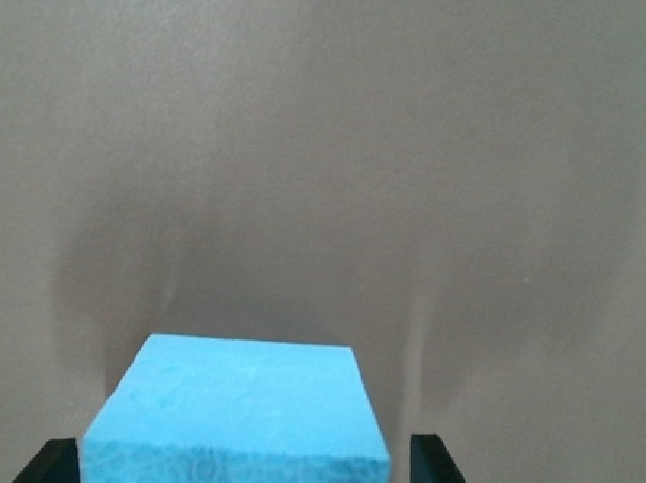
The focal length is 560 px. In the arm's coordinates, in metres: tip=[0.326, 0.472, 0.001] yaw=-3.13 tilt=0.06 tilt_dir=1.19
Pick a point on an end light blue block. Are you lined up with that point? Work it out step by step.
End light blue block: at (234, 470)
Going straight down, the gripper lands at: (246, 437)
Offset right in the picture ≈ 0.003 m
Offset up in the picture ≈ 0.026 m (as if seen from straight overhead; perspective puts the point's pixel below the landing spot)
Picture right, in the arm's axes = (cos(yaw), sin(yaw)) = (cos(-3.13), sin(-3.13)) = (-1.000, -0.012)
Picture up, in the arm's axes = (-sin(yaw), cos(yaw)) = (0.012, -1.000)
Move = offset right * picture right + offset up * picture up = 0.003 * (-1.000, -0.012) + 0.026 * (0.012, -1.000) = (-0.003, -0.026) m
New position = tip + move = (0.326, 0.472) + (-0.003, -0.026) = (0.323, 0.446) m
Length of the move = sqrt((-0.003)^2 + (-0.026)^2) = 0.026 m
Lined up (within 0.02 m)? 0.026 >= 0.02, so no
